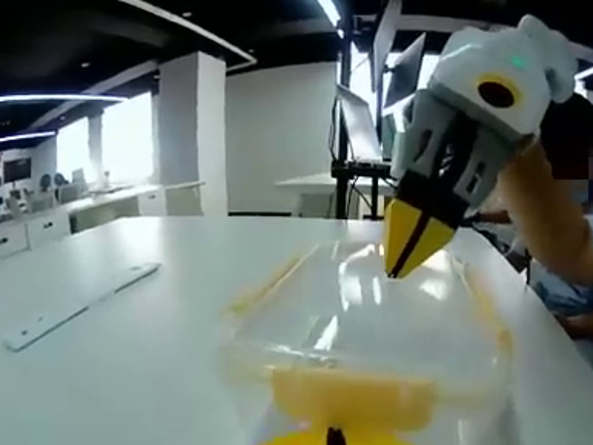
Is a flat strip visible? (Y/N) Y
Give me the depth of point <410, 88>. 1.486 metres
